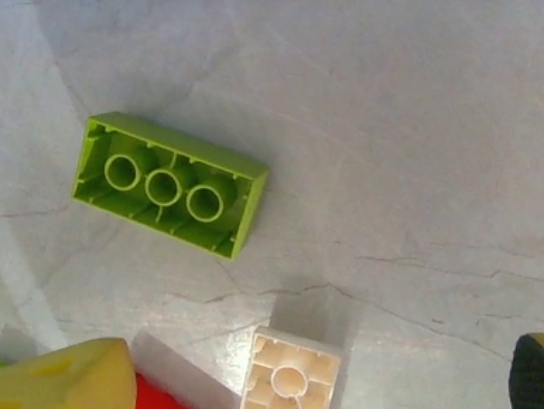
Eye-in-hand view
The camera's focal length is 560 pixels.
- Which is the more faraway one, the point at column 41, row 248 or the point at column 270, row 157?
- The point at column 41, row 248.
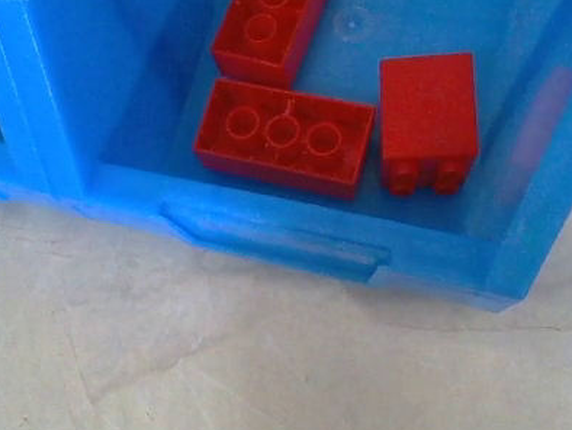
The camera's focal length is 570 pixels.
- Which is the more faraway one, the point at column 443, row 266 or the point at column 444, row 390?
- The point at column 444, row 390.
